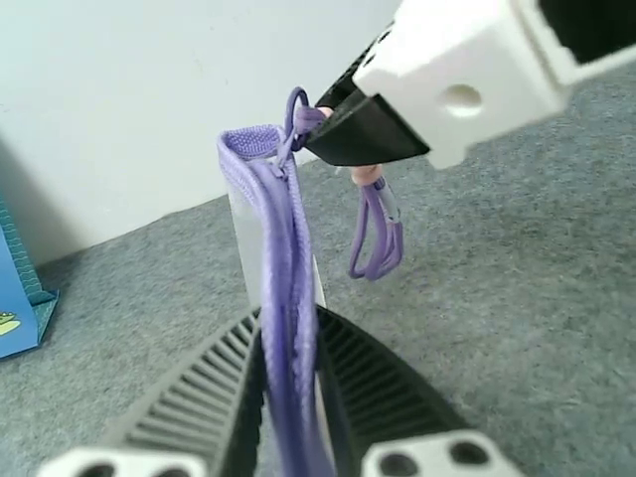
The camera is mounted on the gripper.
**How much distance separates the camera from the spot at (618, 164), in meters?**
0.417

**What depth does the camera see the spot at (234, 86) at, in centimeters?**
49.8

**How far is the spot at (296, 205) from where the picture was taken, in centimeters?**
13.6

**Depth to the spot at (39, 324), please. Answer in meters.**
0.443

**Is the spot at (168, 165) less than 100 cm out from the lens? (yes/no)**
Yes

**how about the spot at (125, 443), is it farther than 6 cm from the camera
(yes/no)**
Yes

